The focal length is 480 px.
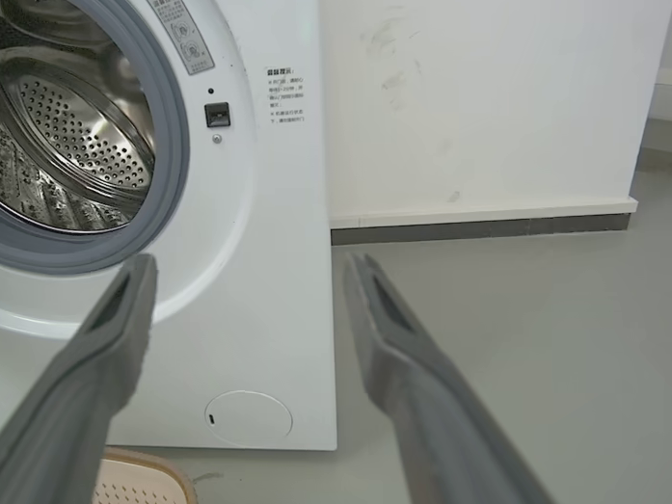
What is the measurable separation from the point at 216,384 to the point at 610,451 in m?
0.525

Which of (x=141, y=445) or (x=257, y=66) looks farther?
(x=141, y=445)

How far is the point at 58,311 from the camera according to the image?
526 millimetres

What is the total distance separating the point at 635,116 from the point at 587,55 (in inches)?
6.67

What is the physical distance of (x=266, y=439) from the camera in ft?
2.084

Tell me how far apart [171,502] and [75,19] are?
28.01 inches

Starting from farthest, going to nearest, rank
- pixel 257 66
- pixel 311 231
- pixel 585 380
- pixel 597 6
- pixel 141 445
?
pixel 597 6, pixel 585 380, pixel 141 445, pixel 311 231, pixel 257 66

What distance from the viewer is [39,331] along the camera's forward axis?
526 millimetres

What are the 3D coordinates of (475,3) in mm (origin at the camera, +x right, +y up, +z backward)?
(251, 458, -924)

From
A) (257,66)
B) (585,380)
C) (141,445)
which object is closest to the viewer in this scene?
(257,66)

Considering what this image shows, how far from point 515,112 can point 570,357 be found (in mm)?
487

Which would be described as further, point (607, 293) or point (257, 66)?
point (607, 293)

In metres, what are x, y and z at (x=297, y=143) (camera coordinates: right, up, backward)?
(-0.036, 0.098, -0.426)

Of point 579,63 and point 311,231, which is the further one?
point 579,63

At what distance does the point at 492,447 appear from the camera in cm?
7.2

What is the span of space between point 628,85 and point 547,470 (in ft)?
2.502

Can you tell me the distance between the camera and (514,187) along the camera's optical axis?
111.5cm

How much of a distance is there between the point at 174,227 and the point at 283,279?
0.424ft

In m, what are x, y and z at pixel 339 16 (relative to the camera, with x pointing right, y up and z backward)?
(0.004, 0.447, -0.910)

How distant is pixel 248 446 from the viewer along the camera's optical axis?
2.105ft

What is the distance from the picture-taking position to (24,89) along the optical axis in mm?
733

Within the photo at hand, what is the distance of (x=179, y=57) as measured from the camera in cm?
39.9

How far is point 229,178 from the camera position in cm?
45.7
